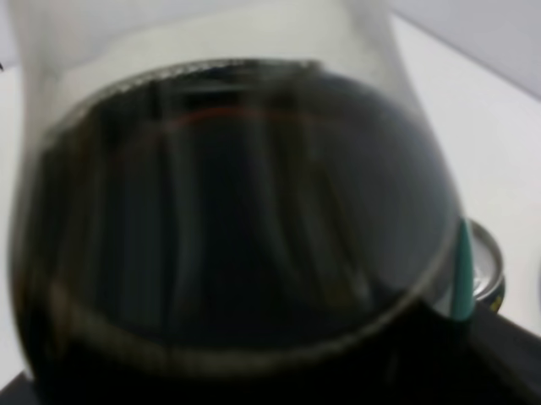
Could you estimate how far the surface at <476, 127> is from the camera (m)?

The surface at <476, 127> sits about 0.423 m away.

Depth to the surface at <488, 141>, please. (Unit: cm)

I'd say 41.2 cm.

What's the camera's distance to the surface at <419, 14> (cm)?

It's about 48.9 cm away.

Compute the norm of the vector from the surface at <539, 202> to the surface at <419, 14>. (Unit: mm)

Around 222 mm, point to point.

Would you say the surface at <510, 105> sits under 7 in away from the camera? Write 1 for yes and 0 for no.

0

